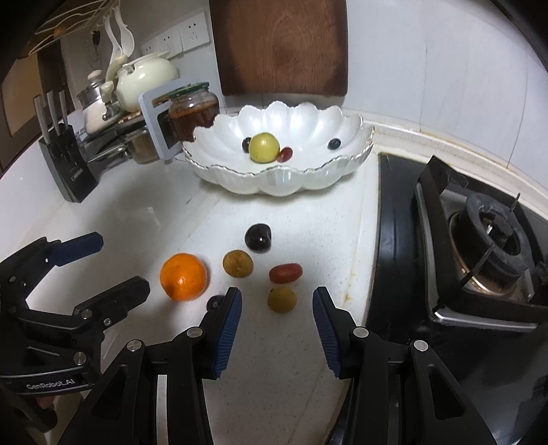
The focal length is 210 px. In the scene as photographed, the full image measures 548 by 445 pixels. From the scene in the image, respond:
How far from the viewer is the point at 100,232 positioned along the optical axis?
0.275m

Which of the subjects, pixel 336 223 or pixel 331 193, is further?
pixel 331 193

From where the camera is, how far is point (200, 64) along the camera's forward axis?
0.358 meters

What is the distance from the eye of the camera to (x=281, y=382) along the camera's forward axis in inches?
5.15

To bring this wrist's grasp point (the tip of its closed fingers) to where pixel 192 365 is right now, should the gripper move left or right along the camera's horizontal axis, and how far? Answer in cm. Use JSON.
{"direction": "left", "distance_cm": 3.0}

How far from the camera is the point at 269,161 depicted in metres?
0.308

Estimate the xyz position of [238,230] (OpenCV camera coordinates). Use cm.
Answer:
(-4.4, -0.6, 24.0)

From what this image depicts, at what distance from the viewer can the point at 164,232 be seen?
0.252m

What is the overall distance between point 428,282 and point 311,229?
13.6 centimetres

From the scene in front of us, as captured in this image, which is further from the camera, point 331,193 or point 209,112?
point 209,112

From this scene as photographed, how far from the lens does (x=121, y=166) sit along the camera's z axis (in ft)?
1.511

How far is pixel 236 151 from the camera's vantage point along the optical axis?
357 mm

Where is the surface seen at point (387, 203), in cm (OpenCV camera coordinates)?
(14.1, -4.1, 24.1)

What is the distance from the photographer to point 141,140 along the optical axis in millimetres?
369

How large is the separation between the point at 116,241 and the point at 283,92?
1.293 ft

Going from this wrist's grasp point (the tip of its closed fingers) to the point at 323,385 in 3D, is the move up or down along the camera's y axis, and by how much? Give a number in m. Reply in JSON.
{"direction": "down", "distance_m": 0.075}

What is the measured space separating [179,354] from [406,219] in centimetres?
25.5

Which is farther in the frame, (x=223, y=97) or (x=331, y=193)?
(x=223, y=97)

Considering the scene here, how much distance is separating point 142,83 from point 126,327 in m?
0.459

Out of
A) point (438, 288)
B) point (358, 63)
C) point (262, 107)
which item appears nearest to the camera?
point (438, 288)

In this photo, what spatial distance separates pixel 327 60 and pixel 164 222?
1.231 ft

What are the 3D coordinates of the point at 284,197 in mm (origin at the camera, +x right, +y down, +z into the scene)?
(10, -49, 270)

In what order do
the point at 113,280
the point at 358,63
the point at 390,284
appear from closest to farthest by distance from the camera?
the point at 390,284, the point at 113,280, the point at 358,63

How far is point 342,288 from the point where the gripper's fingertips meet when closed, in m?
0.077

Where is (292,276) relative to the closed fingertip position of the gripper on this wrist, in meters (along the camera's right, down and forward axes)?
(0.013, -0.001, 0.052)

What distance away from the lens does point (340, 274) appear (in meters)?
0.188

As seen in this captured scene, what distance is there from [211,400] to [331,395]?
0.092 metres
